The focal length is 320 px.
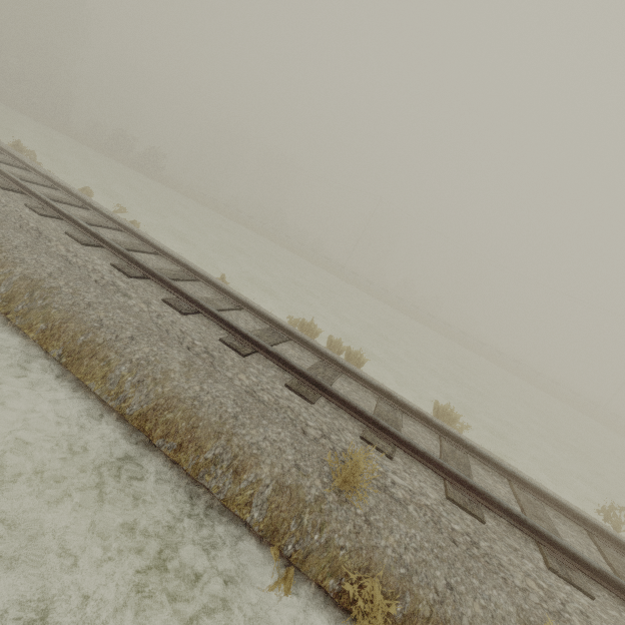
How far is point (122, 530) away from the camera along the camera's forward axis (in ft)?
11.1

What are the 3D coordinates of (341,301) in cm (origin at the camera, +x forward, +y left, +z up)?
(2396, -215, 79)

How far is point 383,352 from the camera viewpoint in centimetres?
1642

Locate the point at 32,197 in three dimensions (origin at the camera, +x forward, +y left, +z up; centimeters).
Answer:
(753, 654, 268)

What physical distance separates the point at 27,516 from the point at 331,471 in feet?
10.4

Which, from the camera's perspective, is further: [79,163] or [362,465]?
[79,163]

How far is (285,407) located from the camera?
4795 millimetres

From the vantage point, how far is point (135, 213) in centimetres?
1783

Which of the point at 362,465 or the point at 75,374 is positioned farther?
the point at 75,374

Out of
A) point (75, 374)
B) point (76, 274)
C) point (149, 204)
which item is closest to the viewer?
point (75, 374)

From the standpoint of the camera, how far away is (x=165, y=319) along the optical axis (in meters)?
5.49

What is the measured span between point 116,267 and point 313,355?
4338mm

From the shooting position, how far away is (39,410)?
157 inches

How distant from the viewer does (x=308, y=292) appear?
21.4 metres

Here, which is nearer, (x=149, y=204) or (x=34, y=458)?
(x=34, y=458)

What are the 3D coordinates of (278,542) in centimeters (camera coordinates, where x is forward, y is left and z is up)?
(345, 36, -247)

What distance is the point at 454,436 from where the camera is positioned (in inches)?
246

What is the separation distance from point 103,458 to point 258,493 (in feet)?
6.18

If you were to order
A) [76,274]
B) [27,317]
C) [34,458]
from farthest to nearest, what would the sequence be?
[76,274], [27,317], [34,458]
